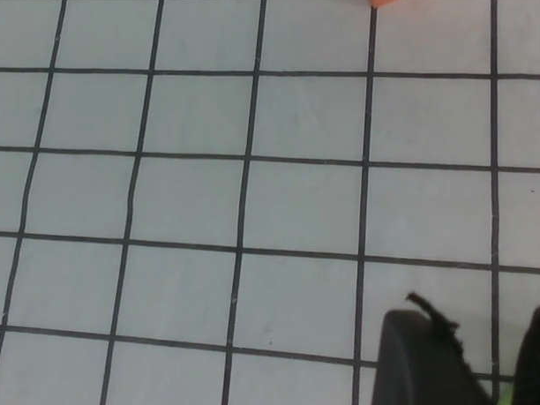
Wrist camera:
The estimated depth of pixel (177, 211) from the camera is 13.0 inches.
The distance between the camera and pixel (20, 101) comes out to 13.9 inches.
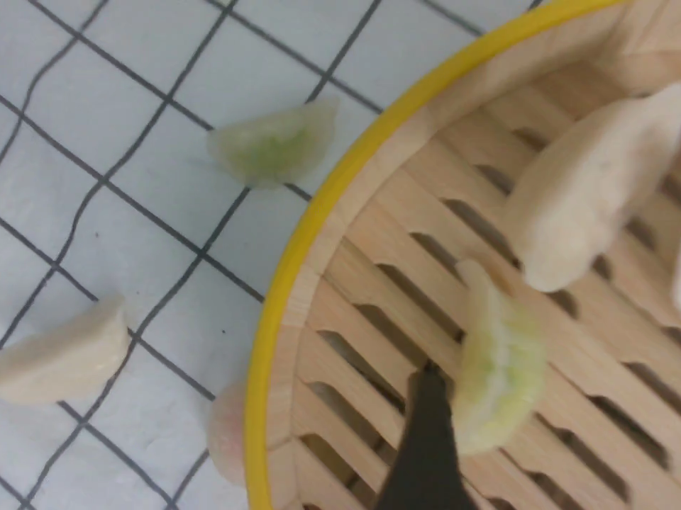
The estimated depth of pixel (607, 242) from the camera is 7.0 inches.
The distance between the camera and pixel (562, 468) comes out to 7.2 inches.
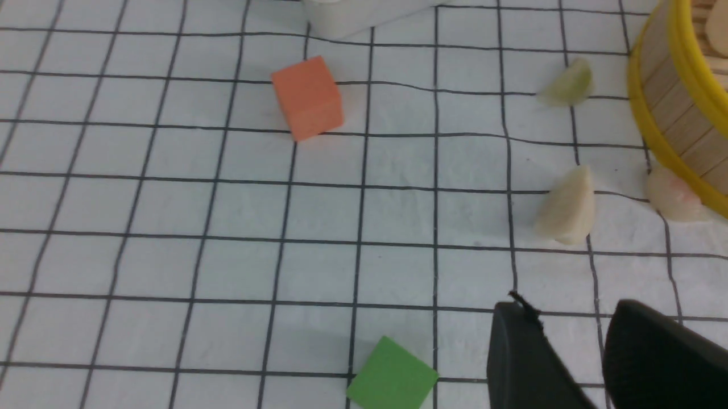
The estimated depth of pixel (36, 97) from the camera is 14.2 inches.
The distance between the camera and pixel (111, 148) comes out to 13.6 inches.
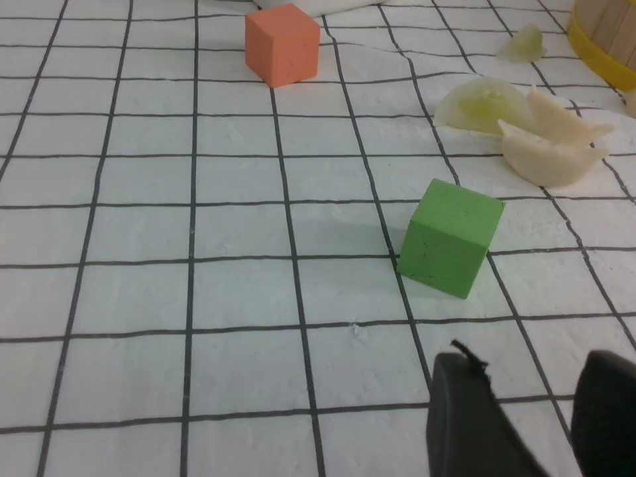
The estimated depth of pixel (77, 199) from the camera is 11.8 inches.
The distance between the camera and pixel (307, 112) comes out to 14.8 inches.
